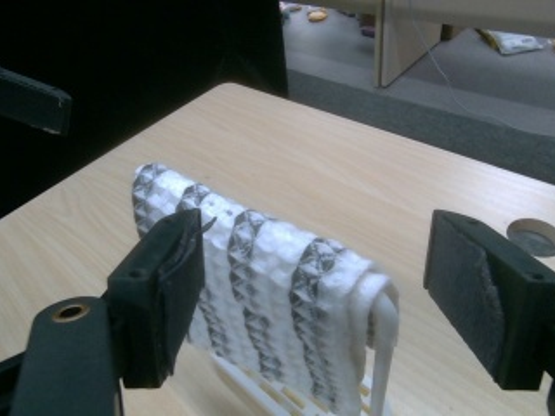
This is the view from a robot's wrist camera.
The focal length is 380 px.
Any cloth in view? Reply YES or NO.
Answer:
YES
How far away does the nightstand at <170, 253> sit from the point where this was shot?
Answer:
not in frame
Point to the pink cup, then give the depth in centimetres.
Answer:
not visible
